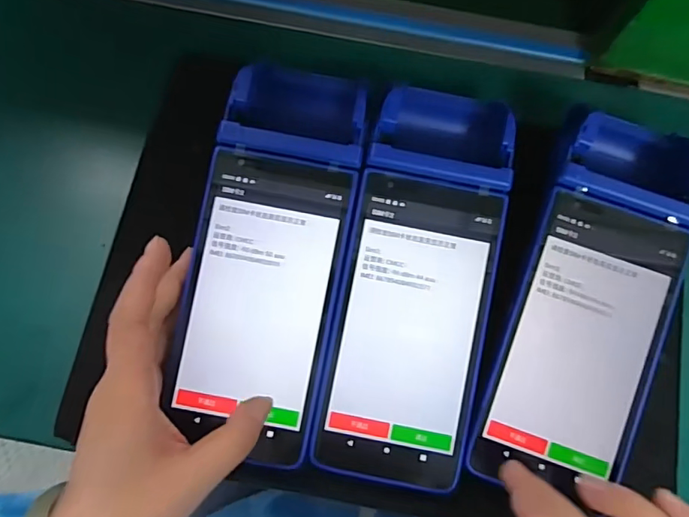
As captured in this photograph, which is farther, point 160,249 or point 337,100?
point 337,100

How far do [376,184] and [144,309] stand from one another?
0.133m

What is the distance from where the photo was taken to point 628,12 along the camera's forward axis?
1.010 feet

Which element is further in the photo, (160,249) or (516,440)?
(516,440)

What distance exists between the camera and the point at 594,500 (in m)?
0.222

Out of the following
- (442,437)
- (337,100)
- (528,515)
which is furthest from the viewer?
(337,100)

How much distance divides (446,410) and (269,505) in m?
0.163

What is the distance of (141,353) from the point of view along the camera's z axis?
8.88 inches

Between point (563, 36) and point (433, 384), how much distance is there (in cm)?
27.2

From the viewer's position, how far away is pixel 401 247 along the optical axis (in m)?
0.273

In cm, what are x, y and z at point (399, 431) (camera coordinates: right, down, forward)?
(2.9, 9.1, 26.5)

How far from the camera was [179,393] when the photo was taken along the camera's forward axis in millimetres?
266

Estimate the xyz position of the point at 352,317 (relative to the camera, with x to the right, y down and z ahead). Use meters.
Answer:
(0.004, 0.031, 0.270)

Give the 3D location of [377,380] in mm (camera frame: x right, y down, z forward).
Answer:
(17, 65, 268)

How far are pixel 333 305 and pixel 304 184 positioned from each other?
0.221ft

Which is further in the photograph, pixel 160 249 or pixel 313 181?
pixel 313 181

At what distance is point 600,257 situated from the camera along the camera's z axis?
0.273 m

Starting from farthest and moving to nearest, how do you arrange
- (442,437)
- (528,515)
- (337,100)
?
(337,100)
(442,437)
(528,515)

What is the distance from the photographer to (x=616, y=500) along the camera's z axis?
21.8 cm

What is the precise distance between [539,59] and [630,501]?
0.936ft

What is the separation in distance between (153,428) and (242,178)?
13.2 cm

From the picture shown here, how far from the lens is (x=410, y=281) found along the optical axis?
0.892ft

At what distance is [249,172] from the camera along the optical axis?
27.3 cm
